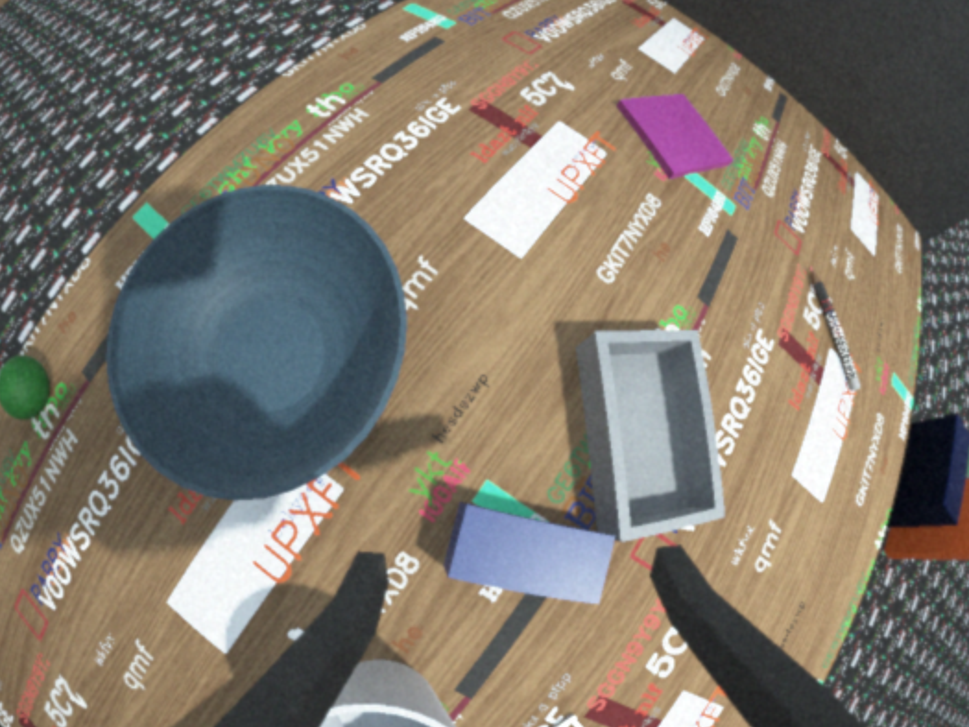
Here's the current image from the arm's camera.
Determine whether the gripper is lined up with the tray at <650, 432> to a tolerance of 4.2 cm. Reply YES or NO.
Answer: NO
Determine whether the gripper is lined up with the block at <526, 554> to a tolerance of 2 cm. Reply YES or NO.
Answer: NO
Tell me how far into the scene the tile at <674, 133> sits, measured from the camera.
Answer: About 32.6 cm
What's the approach distance from the fingertips to the block at <526, 554>?
Answer: About 7.0 cm
What's the tool-frame vertical offset between the gripper's line and the pencil?
Answer: 3.0 cm up
From the jaws, how far left or right is the pencil?
Answer: 28.3 cm to the right
